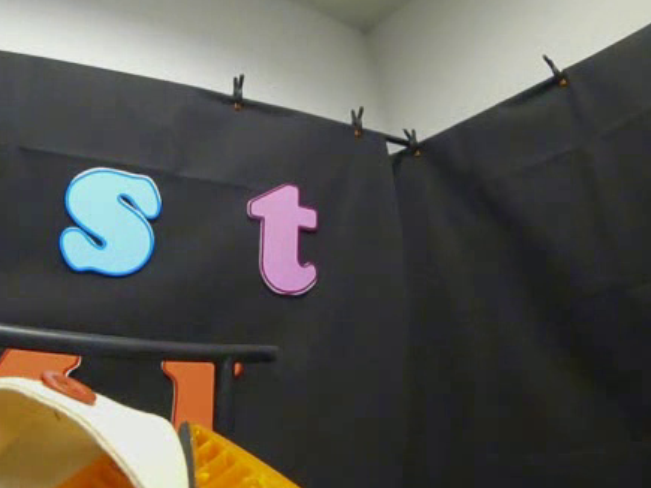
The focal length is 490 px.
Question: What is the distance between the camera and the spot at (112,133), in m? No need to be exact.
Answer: That's 0.95 m.

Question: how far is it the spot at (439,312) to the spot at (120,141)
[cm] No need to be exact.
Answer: Just about 91 cm.

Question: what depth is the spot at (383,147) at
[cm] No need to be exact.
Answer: The spot at (383,147) sits about 143 cm away.

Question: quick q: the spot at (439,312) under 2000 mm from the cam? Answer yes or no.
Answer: yes

